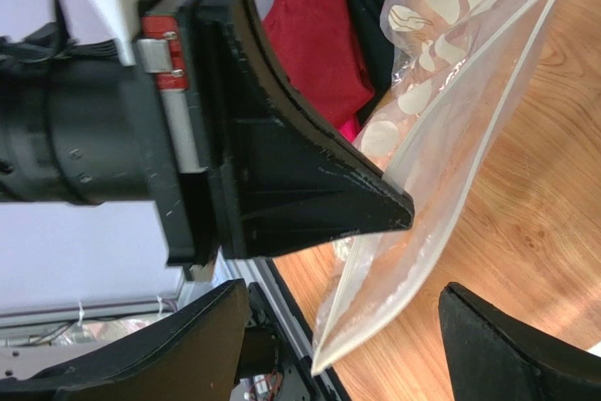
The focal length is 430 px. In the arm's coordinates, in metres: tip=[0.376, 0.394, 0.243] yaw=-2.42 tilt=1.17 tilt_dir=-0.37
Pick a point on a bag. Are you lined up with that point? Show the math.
Bag: at (429, 151)
Where the gripper would land if lowered straight down: (580, 277)
Offset right in the image ≈ 0.000 m
Offset up in the image ≈ 0.057 m
Image right, in the arm's axes = (cos(yaw), sin(yaw)) = (cos(-2.42), sin(-2.42)) = (-0.751, -0.661)
Image up, in the arm's axes = (-sin(yaw), cos(yaw)) = (0.661, -0.751)
Move = offset right × image right + offset up × image up = 0.000 × (-0.751, -0.661) + 0.057 × (0.661, -0.751) = (0.038, -0.043) m
Target = tip + move = (0.376, 0.394) + (0.038, -0.043) = (0.414, 0.351) m
Distance to move = √(0.038² + (-0.043)²) = 0.057 m
Lined up (within 0.02 m)? 0.057 ≥ 0.02, so no
